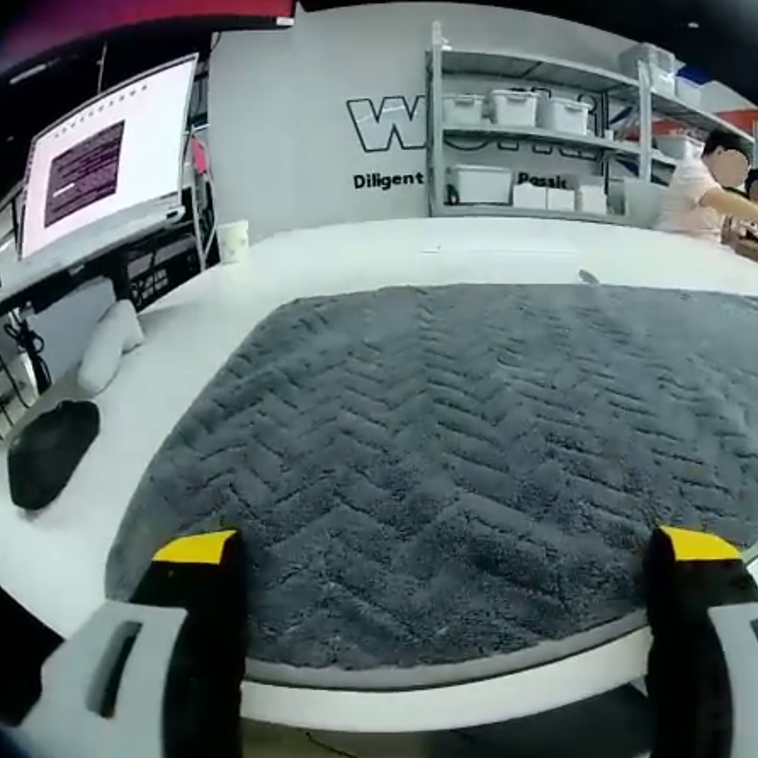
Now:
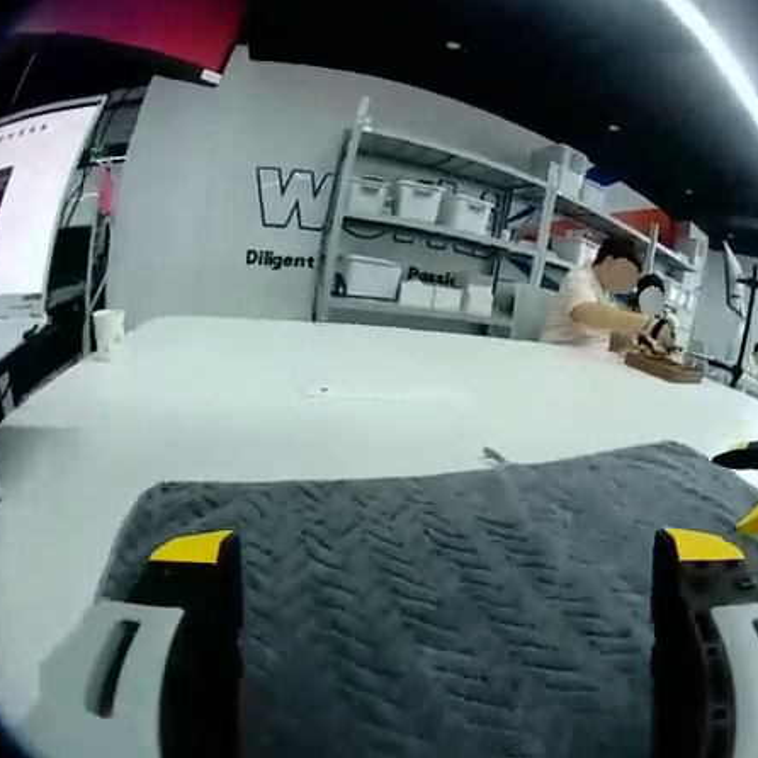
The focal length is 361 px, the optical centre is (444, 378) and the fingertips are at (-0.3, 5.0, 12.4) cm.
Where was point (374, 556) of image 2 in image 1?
[471, 317]
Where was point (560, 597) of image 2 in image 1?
[634, 353]
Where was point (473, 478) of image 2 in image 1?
[567, 287]
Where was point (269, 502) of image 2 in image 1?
[381, 299]
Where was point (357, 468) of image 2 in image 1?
[463, 278]
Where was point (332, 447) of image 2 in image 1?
[445, 279]
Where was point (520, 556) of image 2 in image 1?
[601, 327]
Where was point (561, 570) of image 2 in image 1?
[639, 339]
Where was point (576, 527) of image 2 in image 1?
[659, 322]
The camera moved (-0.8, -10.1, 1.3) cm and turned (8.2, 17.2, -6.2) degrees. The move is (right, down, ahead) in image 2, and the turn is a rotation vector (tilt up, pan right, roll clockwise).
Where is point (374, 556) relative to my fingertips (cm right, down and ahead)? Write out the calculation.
Same point in image 1: (471, 317)
Lens distortion: too large to triangulate
Depth by eye ≈ 21.7 cm
Right of the camera ≈ -4.7 cm
Down from the camera ≈ 11.8 cm
Offset = (right, down, depth) - fingertips = (-4.7, 11.8, 21.7) - (-0.3, 5.0, 12.4) = (-4.4, 6.8, 9.3) cm
Is that point where the fingertips would close? no
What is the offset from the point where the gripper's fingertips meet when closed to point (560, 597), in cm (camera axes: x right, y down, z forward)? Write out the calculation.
Same point in image 1: (634, 353)
Lens distortion: too large to triangulate
Depth by eye ≈ 20.3 cm
Right of the camera ≈ 7.9 cm
Down from the camera ≈ 14.8 cm
Offset = (right, down, depth) - fingertips = (7.9, 14.8, 20.3) - (-0.3, 5.0, 12.4) = (8.2, 9.8, 7.9) cm
Is that point where the fingertips would close? no
